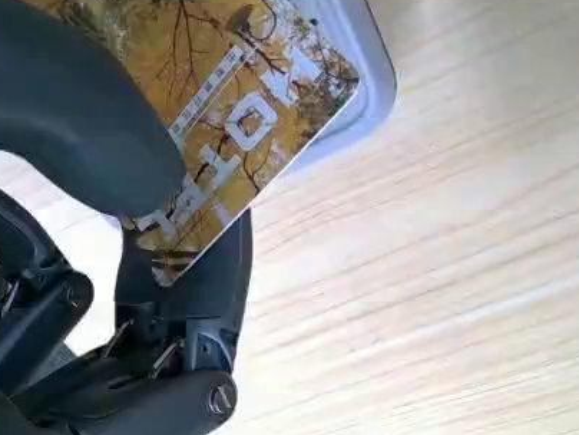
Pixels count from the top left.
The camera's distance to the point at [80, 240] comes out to 0.212 meters.
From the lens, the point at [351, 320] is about 0.225 meters away.
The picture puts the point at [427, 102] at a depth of 0.180 meters.
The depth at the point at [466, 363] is 0.236 meters.
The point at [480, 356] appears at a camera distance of 0.234 meters.
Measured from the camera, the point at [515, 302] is 0.220 meters away.
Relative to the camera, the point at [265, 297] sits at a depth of 0.220 meters.
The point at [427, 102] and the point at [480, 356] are 0.102 meters apart.
